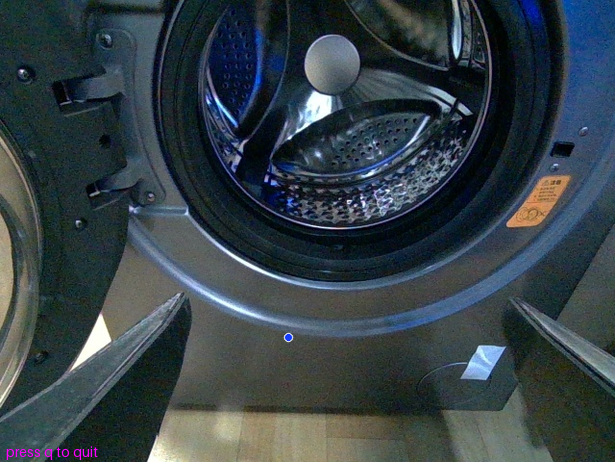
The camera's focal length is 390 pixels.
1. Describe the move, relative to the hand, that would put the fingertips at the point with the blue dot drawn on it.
3.5 centimetres to the left, 31.5 centimetres down and 30.8 centimetres forward, gripper frame.
